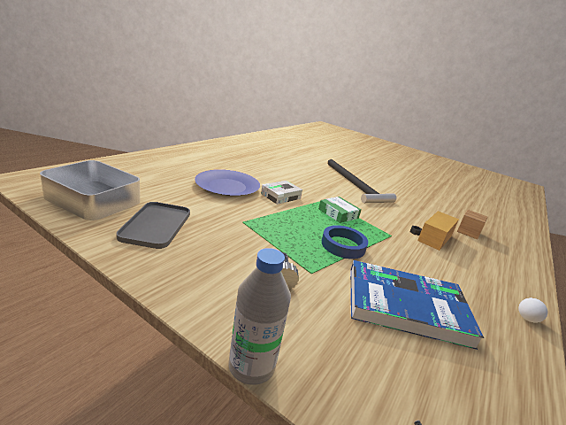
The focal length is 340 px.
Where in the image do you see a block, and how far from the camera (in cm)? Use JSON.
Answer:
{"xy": [438, 230], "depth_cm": 80.3}

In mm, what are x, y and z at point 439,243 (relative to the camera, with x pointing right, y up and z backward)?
(369, -72, -809)

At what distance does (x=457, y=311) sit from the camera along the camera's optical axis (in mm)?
576

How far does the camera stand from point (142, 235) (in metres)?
0.664

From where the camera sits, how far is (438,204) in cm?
108.6

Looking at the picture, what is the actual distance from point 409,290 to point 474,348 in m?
0.127

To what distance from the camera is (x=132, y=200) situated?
2.485 feet

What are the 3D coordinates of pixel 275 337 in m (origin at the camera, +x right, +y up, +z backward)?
(-0.009, -0.145, -0.396)

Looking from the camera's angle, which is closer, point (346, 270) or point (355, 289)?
point (355, 289)

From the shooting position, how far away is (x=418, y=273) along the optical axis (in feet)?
2.331

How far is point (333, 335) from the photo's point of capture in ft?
1.698

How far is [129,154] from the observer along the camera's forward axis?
3.425 feet

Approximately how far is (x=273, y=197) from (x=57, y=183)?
0.477m

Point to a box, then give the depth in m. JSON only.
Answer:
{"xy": [340, 209], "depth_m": 0.860}

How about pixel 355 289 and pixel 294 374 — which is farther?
pixel 355 289

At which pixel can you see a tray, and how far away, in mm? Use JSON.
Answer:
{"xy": [154, 225], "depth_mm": 704}

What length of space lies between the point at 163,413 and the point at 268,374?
107.3cm

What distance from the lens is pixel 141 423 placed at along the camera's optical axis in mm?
1211

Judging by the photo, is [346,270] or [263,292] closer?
[263,292]

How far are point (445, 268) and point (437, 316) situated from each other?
0.219 m
